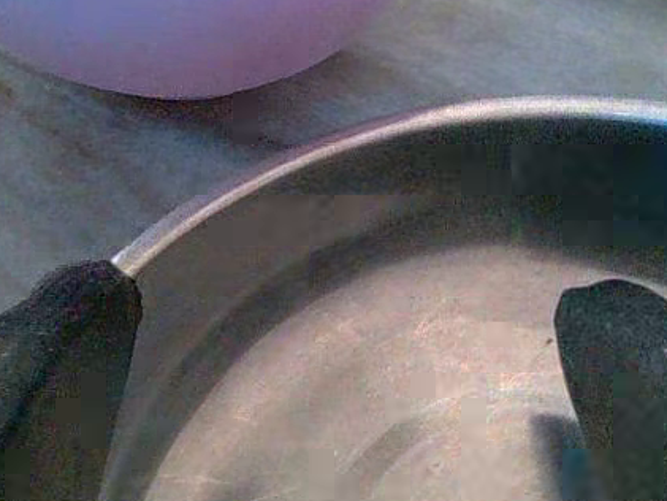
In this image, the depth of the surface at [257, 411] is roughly 4.4 inches.
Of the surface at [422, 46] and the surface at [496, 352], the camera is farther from the surface at [422, 46].
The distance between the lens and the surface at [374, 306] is 4.9 inches.
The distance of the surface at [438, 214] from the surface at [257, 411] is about 2.1 inches.
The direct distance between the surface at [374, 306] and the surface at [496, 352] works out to 1.0 inches.
